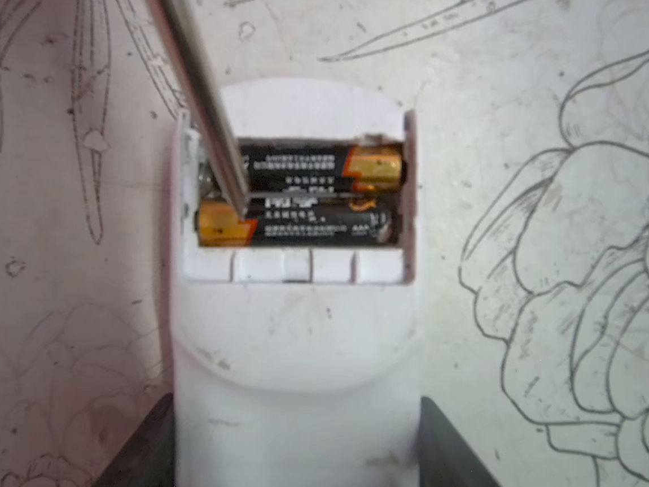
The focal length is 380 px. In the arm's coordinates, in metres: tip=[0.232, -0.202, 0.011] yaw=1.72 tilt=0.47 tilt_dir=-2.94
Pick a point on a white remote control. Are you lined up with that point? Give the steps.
White remote control: at (294, 341)
Spot straight below the gripper: (292, 423)
Offset right in the image ≈ 0.000 m
Offset up in the image ≈ 0.023 m
Image right, in the arm's axes = (cos(yaw), sin(yaw)) = (cos(1.72), sin(1.72)) = (-0.149, 0.989)
Image up, in the arm's axes = (-sin(yaw), cos(yaw)) = (-0.989, -0.149)
Move = offset right × image right + offset up × image up = 0.000 × (-0.149, 0.989) + 0.023 × (-0.989, -0.149) = (-0.023, -0.003) m
New position = tip + move = (0.232, -0.202) + (-0.023, -0.003) = (0.209, -0.205) m
Distance to move = √((-0.023)² + (-0.003)²) = 0.023 m
Lined up (within 0.02 m)? 0.023 ≥ 0.02, so no
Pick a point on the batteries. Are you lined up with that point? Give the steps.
Batteries: at (320, 166)
Spot straight below the gripper: (292, 423)
Offset right in the image ≈ 0.007 m
Offset up in the image ≈ 0.058 m
Image right, in the arm's axes = (cos(yaw), sin(yaw)) = (cos(1.72), sin(1.72)) = (-0.149, 0.989)
Image up, in the arm's axes = (-sin(yaw), cos(yaw)) = (-0.989, -0.149)
Move = offset right × image right + offset up × image up = 0.007 × (-0.149, 0.989) + 0.058 × (-0.989, -0.149) = (-0.058, -0.002) m
New position = tip + move = (0.232, -0.202) + (-0.058, -0.002) = (0.174, -0.204) m
Distance to move = √((-0.058)² + (-0.002)²) = 0.058 m
Lined up (within 0.02 m)? 0.058 ≥ 0.02, so no
